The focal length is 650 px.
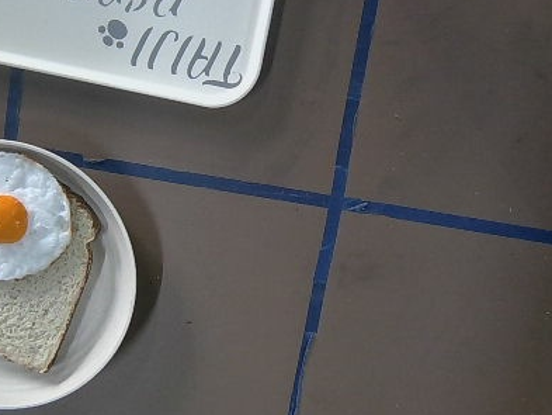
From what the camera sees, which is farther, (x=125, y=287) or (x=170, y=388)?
(x=170, y=388)

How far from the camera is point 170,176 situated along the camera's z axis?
479 millimetres

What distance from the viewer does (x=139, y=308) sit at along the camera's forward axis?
1.611ft

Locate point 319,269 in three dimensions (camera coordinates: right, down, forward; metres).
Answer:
(0.032, 0.046, 0.490)

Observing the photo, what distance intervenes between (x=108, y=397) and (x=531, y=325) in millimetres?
327

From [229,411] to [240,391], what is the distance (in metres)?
0.018

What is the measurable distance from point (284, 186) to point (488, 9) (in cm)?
19.0

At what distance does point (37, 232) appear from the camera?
0.454 m

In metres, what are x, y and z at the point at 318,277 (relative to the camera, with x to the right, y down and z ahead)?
(0.032, 0.053, 0.491)

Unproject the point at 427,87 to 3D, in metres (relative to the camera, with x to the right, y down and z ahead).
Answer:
(0.108, -0.085, 0.474)

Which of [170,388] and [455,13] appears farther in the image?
[170,388]

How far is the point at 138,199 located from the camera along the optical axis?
1.576ft

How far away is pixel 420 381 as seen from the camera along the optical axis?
502 mm

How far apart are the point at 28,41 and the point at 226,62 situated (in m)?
0.143

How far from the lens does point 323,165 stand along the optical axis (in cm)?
48.0

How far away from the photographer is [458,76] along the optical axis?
1.552 feet

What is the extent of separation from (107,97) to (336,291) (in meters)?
0.221

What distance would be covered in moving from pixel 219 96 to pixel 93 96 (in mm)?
92

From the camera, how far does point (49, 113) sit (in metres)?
0.472

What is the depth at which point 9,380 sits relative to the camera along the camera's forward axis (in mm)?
481
